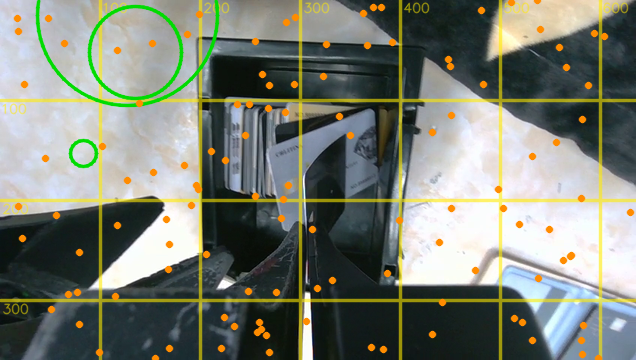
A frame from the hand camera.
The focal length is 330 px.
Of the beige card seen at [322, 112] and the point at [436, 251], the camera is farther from the point at [436, 251].
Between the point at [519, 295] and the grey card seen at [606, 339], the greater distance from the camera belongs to the grey card seen at [606, 339].
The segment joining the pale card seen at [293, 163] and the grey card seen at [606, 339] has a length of 291 millimeters.
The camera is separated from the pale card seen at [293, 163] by 186 millimeters.
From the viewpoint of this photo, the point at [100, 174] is 289 millimeters away.
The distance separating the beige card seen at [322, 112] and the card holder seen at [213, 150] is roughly 68 millimeters.
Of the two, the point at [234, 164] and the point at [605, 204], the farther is the point at [605, 204].
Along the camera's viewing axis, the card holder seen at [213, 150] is 189 millimeters out.
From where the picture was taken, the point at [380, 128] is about 227 millimeters away.
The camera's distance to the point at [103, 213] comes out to 194 millimeters.
